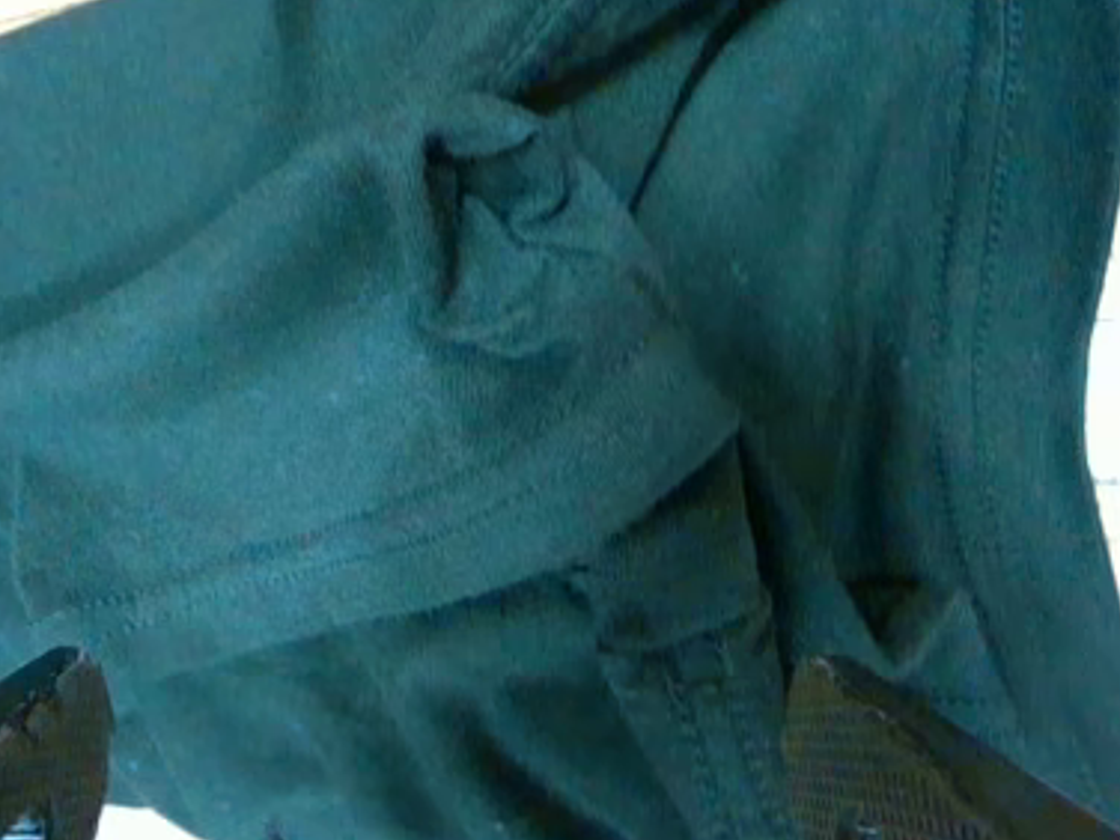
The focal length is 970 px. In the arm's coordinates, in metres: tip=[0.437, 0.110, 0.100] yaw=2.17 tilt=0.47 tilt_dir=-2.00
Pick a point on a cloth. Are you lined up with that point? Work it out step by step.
Cloth: pixel (403, 338)
Going straight down, the gripper lands at: (563, 527)
Error right in the image ≈ -0.031 m
Error up in the image ≈ 0.034 m
Image right, in the arm's axes = (cos(yaw), sin(yaw)) = (cos(2.17), sin(2.17)) = (-0.564, 0.826)
Image up, in the arm's axes = (-sin(yaw), cos(yaw)) = (-0.826, -0.564)
Move = error right · image right + error up · image up = -0.031 · (-0.564, 0.826) + 0.034 · (-0.826, -0.564) = (-0.011, -0.045) m
Target = tip + move = (0.437, 0.110) + (-0.011, -0.045) = (0.426, 0.065) m
Distance to move = √((-0.011)² + (-0.045)²) = 0.046 m
Lined up (within 0.02 m)? 0.046 ≥ 0.02, so no
